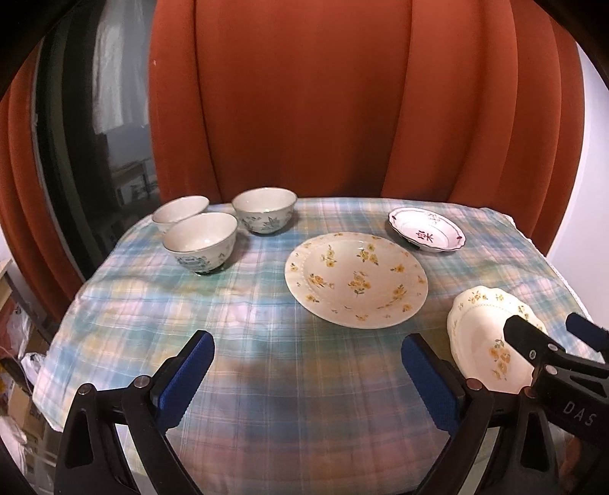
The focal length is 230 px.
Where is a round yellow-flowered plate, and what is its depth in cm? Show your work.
Pixel: (356, 280)
Endpoints: (284, 268), (428, 292)
Apparent span = sqrt((428 - 284)**2 + (292 - 268)**2) = 146 px
True span ~ 20.3 cm
Distance = focal length * true span / apparent span = 230 * 20.3 / 146 = 32.0 cm
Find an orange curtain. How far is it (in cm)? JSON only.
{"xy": [304, 95], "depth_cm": 41.3}
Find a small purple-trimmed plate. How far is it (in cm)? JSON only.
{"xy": [426, 228], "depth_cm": 48.5}
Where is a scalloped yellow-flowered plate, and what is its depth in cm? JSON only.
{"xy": [491, 338], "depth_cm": 24.9}
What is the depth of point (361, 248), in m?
0.390
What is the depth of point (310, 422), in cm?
19.4
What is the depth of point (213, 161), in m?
0.500
